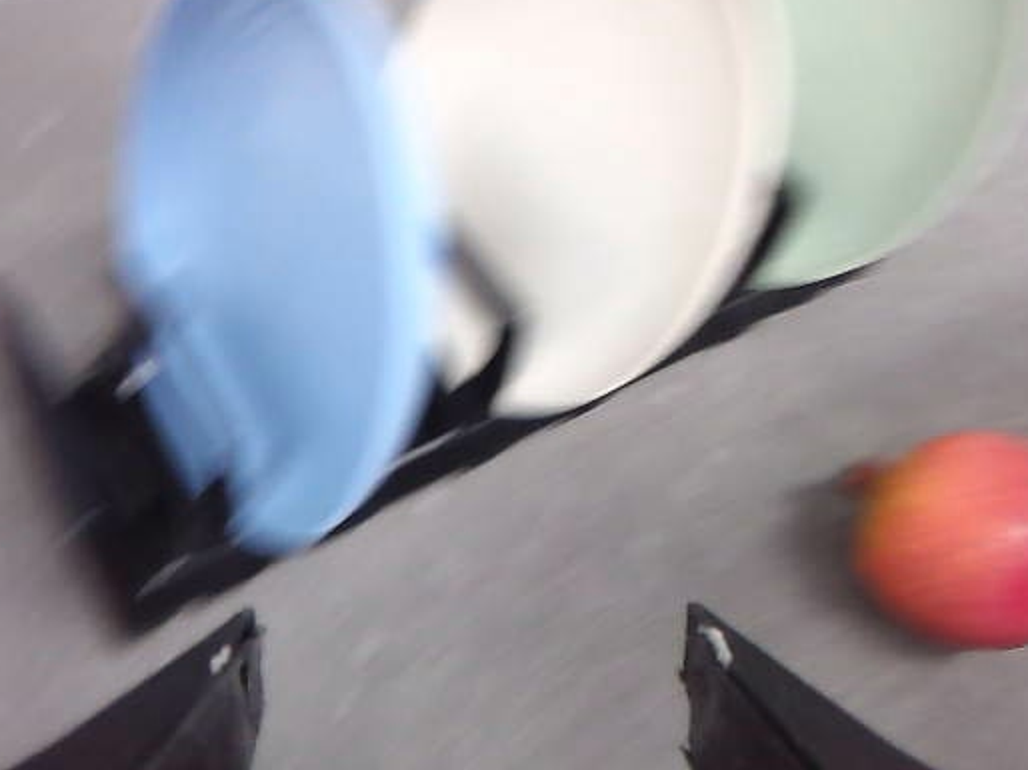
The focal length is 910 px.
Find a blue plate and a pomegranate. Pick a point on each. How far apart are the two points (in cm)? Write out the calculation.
Blue plate: pixel (277, 219), depth ≈ 36.3 cm
Pomegranate: pixel (971, 551), depth ≈ 32.2 cm
Gap in the image plane ≈ 28.3 cm
Depth gap = 36.3 − 32.2 = 4.1 cm
Total distance = √(gap in the image plane² + depth gap²) = √(28.3² + 4.1²) = 28.6 cm
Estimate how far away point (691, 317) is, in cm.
33.7
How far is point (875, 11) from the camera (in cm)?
42.8
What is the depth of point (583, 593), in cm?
36.9
